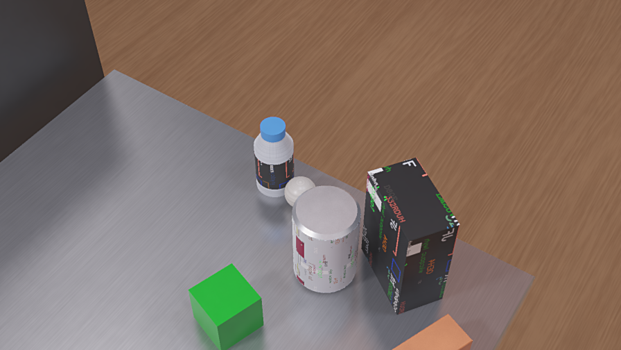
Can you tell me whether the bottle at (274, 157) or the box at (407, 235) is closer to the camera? the box
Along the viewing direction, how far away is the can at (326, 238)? 32.5 inches
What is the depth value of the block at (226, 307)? 32.7 inches
